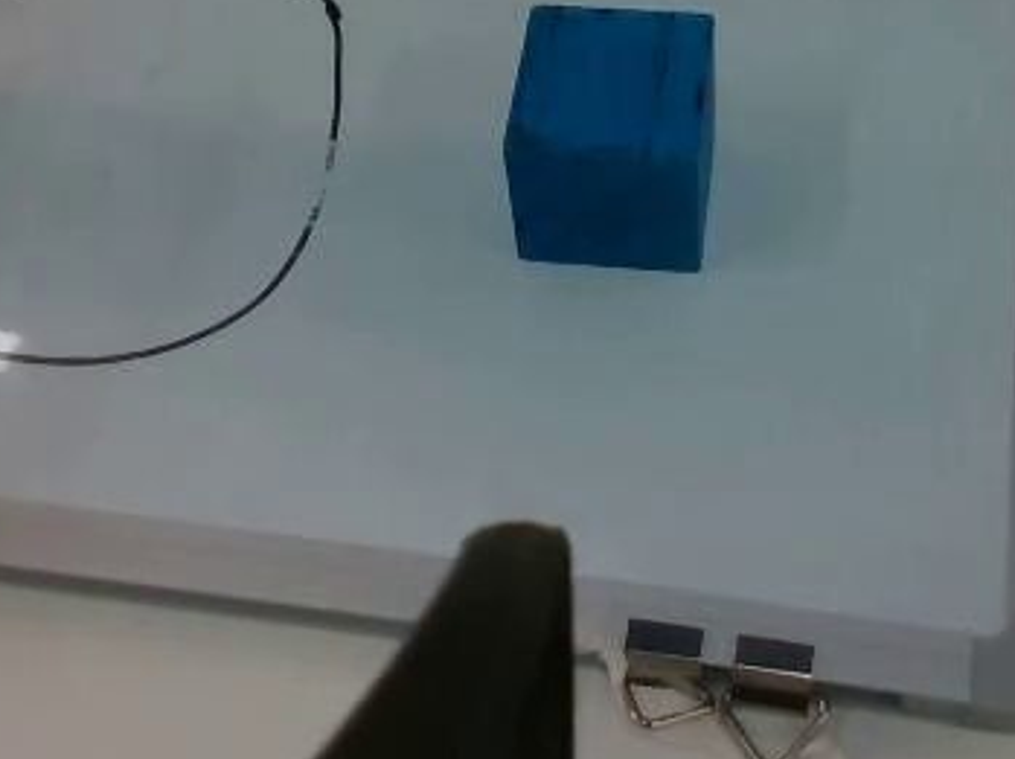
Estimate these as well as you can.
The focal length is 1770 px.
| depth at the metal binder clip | 39 centimeters |
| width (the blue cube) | 5 centimeters |
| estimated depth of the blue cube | 43 centimeters |
